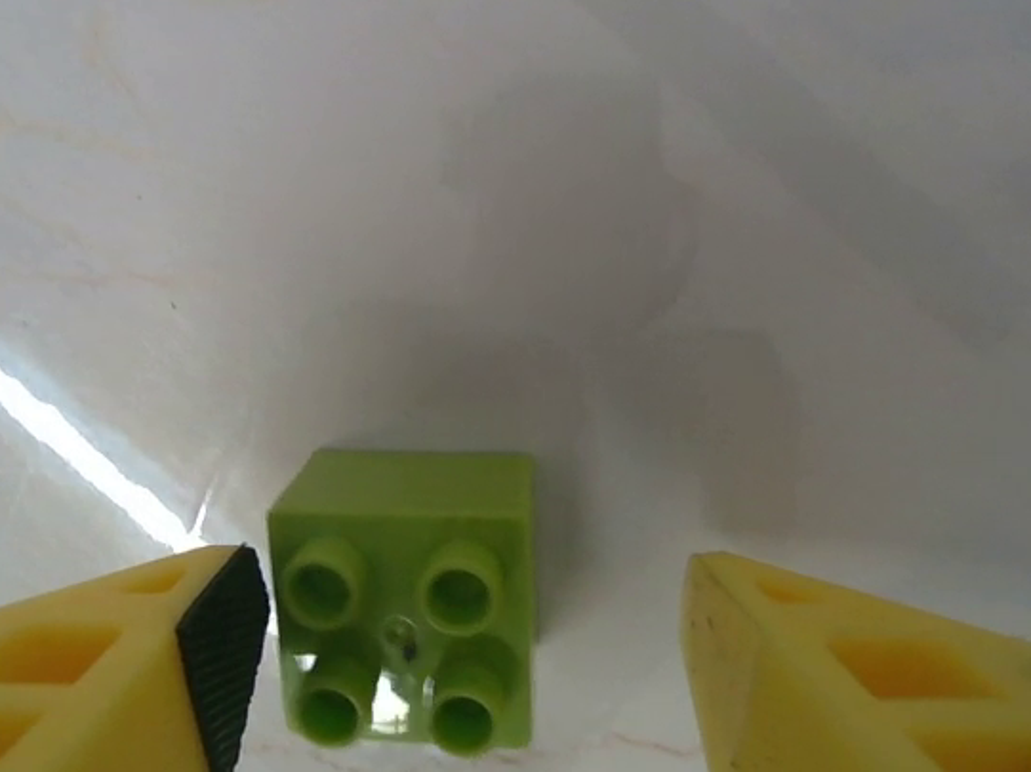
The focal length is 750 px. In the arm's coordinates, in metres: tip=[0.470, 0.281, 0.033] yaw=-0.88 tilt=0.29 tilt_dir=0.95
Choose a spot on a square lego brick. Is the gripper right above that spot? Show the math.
Square lego brick: at (410, 589)
Where the gripper would land: (470, 582)
Offset right in the picture ≈ -0.007 m
Offset up in the picture ≈ 0.002 m
Picture right, in the arm's axes = (cos(yaw), sin(yaw)) = (cos(-0.88), sin(-0.88)) = (0.637, -0.771)
Picture up, in the arm's axes = (-sin(yaw), cos(yaw)) = (0.771, 0.637)
Move = offset right * picture right + offset up * picture up = -0.007 * (0.637, -0.771) + 0.002 * (0.771, 0.637) = (-0.003, 0.007) m
New position = tip + move = (0.470, 0.281) + (-0.003, 0.007) = (0.467, 0.288) m
Length of the move = sqrt((-0.003)^2 + 0.007^2) = 0.008 m
Lined up (within 0.02 m)? 0.008 < 0.02, so yes
